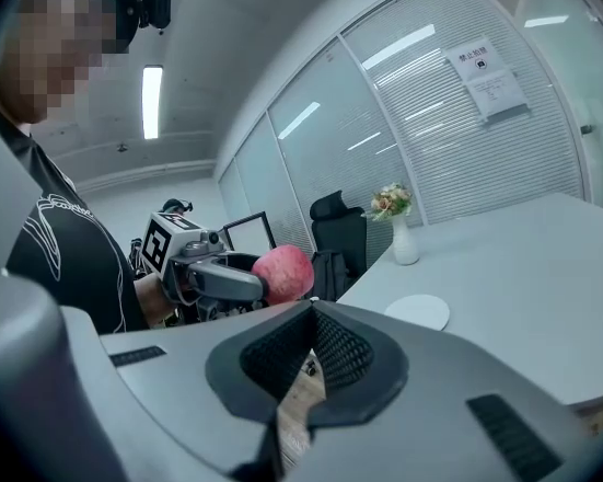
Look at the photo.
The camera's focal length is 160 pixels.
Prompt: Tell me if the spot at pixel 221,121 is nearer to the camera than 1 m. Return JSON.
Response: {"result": false}

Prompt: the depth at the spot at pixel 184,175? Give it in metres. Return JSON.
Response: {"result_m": 3.033}

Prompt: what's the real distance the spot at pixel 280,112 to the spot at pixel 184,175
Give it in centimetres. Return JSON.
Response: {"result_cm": 277.2}

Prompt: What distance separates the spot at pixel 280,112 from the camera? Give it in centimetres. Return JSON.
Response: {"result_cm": 147.9}

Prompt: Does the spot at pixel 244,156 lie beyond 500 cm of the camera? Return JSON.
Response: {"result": false}

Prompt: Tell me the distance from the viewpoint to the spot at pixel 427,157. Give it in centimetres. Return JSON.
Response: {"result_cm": 75.8}

